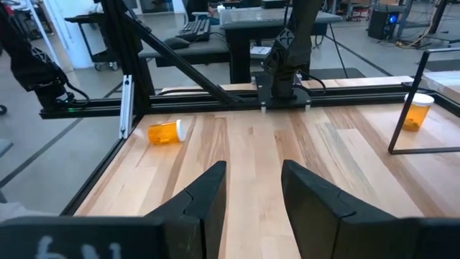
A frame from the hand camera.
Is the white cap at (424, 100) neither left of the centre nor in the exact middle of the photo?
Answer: yes
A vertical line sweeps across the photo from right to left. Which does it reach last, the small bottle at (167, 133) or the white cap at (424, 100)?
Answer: the small bottle
